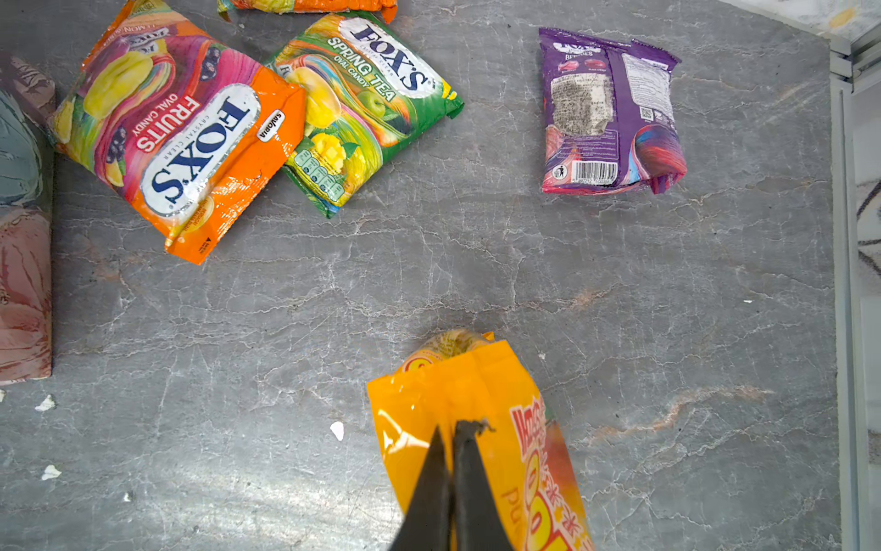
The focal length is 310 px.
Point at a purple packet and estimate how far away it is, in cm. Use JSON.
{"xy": [613, 150], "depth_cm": 25.1}
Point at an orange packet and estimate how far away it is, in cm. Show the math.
Location: (175, 117)
Endpoints: (123, 197), (230, 49)
Size in the image = sqrt((230 - 123)**2 + (197 - 49)**2) = 183 px
Real size ~ 11.7 cm
Distance from the camera = focal length * real size / size in the image = 310 * 11.7 / 183 = 19.8 cm
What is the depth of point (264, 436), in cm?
21.9
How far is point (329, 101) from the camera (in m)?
0.232
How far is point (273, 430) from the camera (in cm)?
22.1
